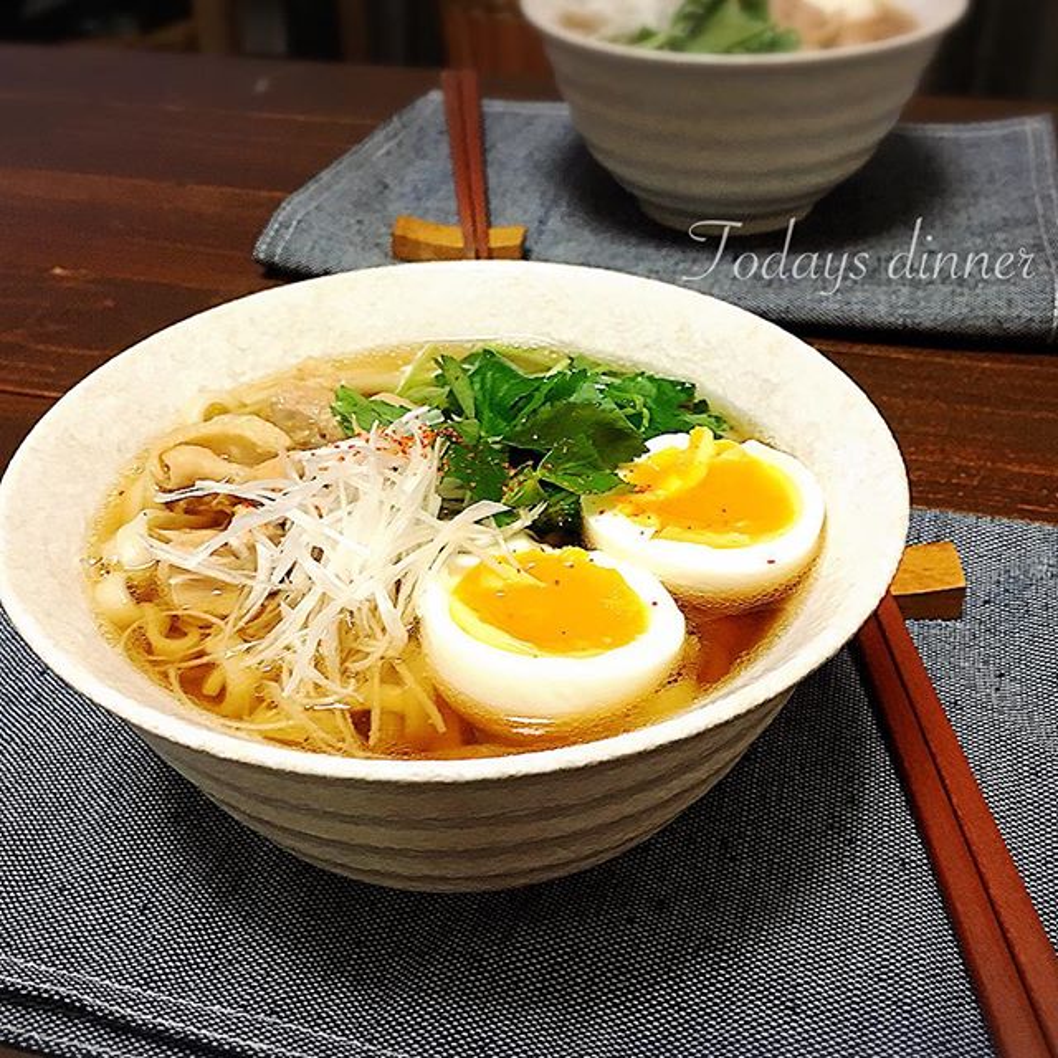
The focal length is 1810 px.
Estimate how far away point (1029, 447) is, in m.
0.497
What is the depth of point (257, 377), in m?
0.449
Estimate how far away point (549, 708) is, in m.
0.357
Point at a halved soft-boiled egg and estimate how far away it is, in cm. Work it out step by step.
Pixel: (548, 637)
Edge pixels: (422, 637), (683, 633)
Span in pixels = √((683 - 422)² + (637 - 633)²) = 261 px
Physical span ≈ 5.3 cm
Distance = focal length · physical span / span in pixels = 1810 · 5.3 / 261 = 36.8 cm
